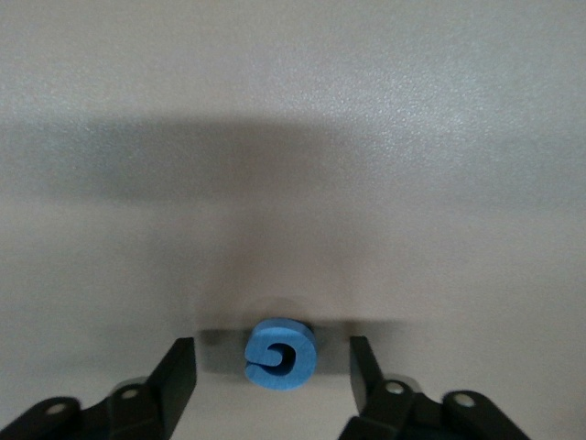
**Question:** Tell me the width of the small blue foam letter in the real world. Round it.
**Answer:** about 3 cm

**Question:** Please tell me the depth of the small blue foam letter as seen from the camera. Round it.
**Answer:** about 14 cm

